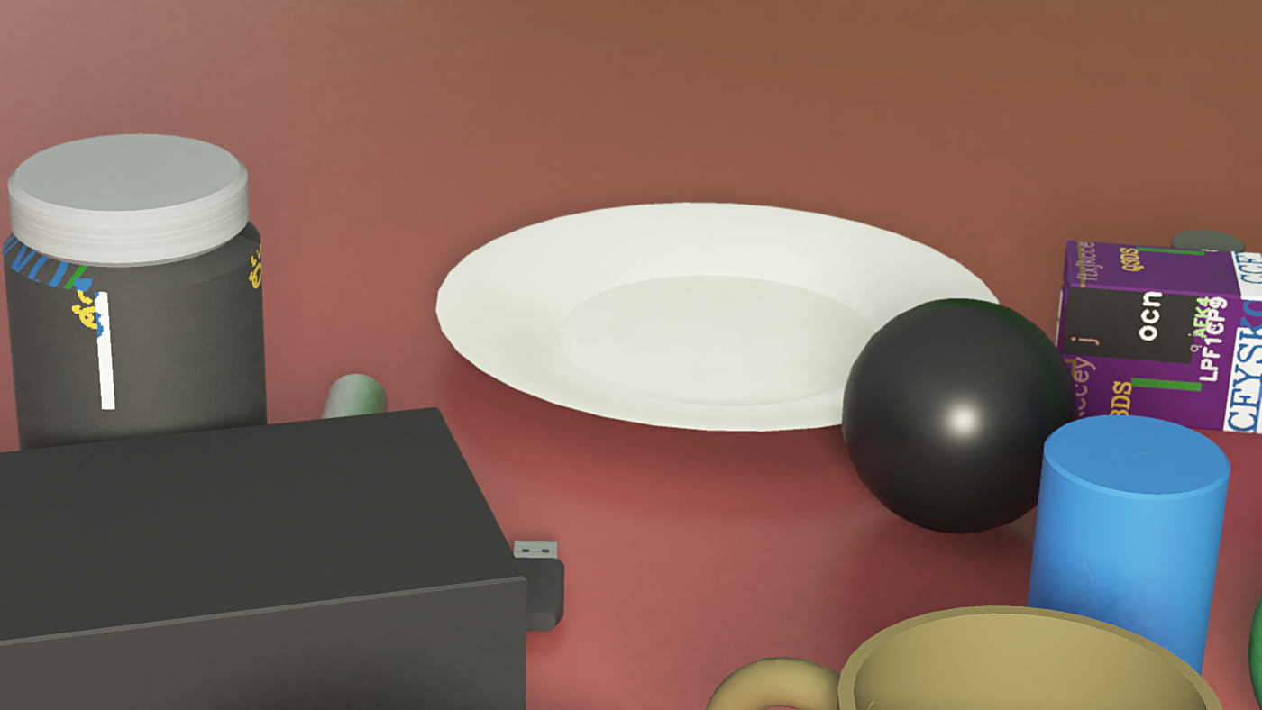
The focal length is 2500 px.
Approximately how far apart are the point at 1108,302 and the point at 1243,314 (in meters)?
0.040

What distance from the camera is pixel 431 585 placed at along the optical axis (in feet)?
1.844

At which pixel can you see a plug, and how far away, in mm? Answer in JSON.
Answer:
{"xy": [542, 583], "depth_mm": 659}

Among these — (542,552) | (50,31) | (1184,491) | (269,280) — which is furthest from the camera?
(50,31)

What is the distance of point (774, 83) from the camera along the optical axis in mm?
1069

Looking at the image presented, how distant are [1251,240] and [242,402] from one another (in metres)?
0.426

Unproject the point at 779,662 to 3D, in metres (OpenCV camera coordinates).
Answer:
(0.030, 0.062, 0.499)

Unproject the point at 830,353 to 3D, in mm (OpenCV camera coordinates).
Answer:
(65, 0, 806)

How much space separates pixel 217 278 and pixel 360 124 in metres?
0.382

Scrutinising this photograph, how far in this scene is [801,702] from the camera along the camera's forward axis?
1.622 ft

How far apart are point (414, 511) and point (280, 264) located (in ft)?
0.972

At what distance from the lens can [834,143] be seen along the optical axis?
3.285 feet

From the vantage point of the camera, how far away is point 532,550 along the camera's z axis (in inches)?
26.70

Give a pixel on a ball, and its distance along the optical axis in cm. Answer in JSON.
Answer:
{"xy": [955, 414], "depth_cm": 66.8}

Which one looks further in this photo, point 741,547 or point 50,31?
point 50,31

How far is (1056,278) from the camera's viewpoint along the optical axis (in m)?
0.879

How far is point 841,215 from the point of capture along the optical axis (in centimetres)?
92.9

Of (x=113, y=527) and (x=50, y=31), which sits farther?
(x=50, y=31)

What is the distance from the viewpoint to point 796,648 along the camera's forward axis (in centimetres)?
64.8
